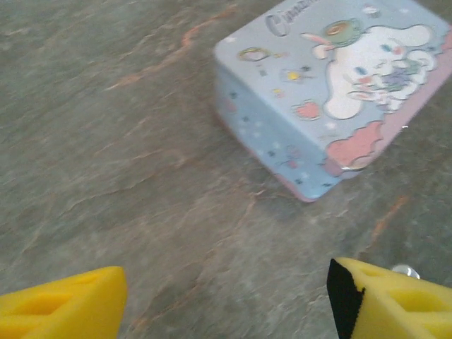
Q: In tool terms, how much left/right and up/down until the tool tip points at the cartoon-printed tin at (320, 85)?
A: Right: 6.3 centimeters, up: 4.2 centimeters.
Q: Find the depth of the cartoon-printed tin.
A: 18.6 centimeters.
